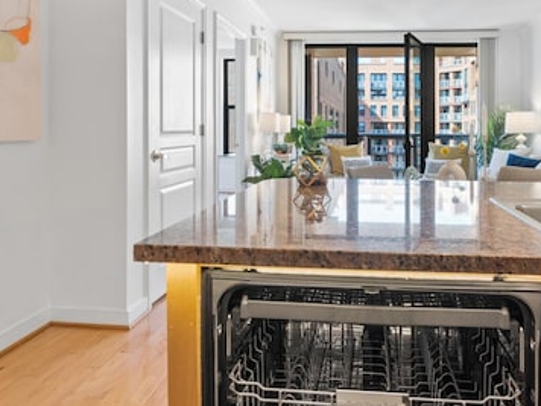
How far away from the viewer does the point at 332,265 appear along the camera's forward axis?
34.9 inches

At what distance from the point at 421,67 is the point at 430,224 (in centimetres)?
755

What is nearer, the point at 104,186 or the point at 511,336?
the point at 511,336

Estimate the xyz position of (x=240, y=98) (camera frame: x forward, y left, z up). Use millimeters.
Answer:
(6643, 293, 1068)

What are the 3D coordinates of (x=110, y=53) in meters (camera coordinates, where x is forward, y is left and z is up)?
(3.52, 0.84, 0.79)

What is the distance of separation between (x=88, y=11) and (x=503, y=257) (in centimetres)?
318

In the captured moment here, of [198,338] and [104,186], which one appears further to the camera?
[104,186]

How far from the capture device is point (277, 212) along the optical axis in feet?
4.38

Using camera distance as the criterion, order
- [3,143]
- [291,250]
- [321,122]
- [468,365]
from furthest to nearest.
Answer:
1. [321,122]
2. [3,143]
3. [468,365]
4. [291,250]

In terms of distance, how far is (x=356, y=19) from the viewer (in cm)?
736

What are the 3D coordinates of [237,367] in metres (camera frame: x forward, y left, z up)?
(1.02, 0.05, -0.26)

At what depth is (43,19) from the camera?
11.6 feet

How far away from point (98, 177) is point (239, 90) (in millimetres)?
3257

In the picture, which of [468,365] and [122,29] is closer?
[468,365]

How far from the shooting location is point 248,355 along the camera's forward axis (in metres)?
1.12

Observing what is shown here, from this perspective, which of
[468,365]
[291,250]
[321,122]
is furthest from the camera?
[321,122]

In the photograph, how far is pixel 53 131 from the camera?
3.62m

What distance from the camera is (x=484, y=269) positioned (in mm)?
839

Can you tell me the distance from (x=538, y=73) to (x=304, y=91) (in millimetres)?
2919

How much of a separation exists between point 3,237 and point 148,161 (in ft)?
3.00

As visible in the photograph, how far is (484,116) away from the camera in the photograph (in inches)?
319

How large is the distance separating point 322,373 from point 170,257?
0.44 metres

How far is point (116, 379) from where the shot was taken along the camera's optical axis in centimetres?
282
